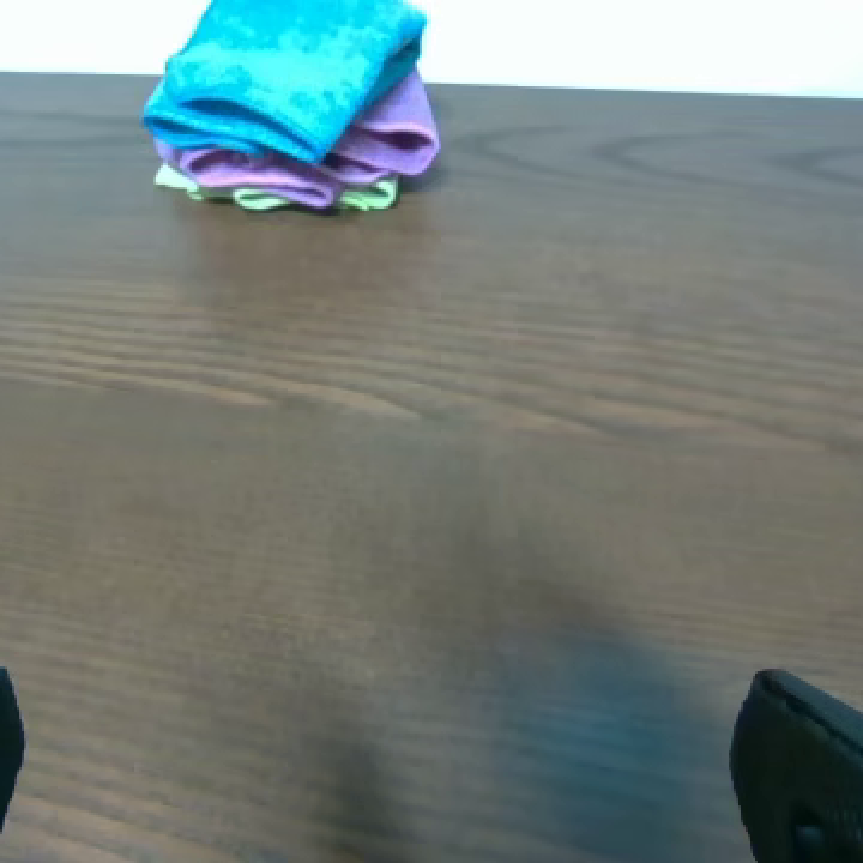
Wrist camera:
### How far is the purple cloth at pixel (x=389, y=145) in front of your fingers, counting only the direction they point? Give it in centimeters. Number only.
38.1

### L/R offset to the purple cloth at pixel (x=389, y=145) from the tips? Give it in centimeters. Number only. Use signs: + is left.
-1.0

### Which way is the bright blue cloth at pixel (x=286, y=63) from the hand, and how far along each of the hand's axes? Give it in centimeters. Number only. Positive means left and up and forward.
(4.2, 6.8, 36.2)

